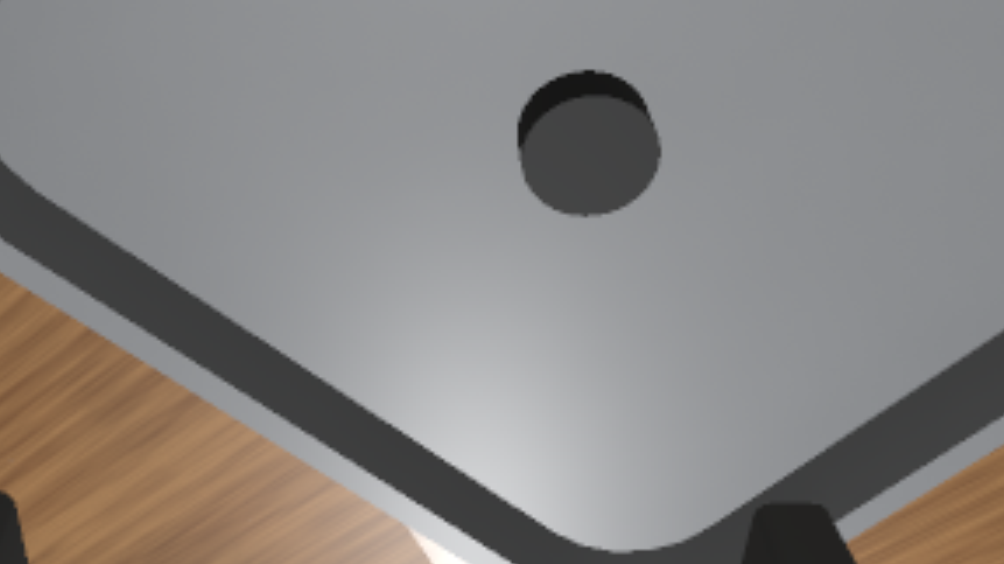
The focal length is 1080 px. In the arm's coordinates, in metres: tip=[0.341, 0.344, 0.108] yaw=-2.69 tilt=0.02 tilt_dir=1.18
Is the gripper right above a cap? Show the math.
Cap: at (585, 145)
Spot straight below the gripper: (404, 45)
Error right in the image ≈ 0.038 m
Error up in the image ≈ -0.016 m
Image right, in the arm's axes = (cos(yaw), sin(yaw)) = (cos(-2.69), sin(-2.69)) = (-0.900, -0.436)
Image up, in the arm's axes = (-sin(yaw), cos(yaw)) = (0.436, -0.900)
Move = error right × image right + error up × image up = 0.038 × (-0.900, -0.436) + (-0.016) × (0.436, -0.900) = (-0.041, -0.002) m
Goal = tip + move = (0.341, 0.344) + (-0.041, -0.002) = (0.300, 0.342) m
Distance to move = √((-0.041)² + (-0.002)²) = 0.041 m
Lined up (within 0.02 m)? 0.041 ≥ 0.02, so no
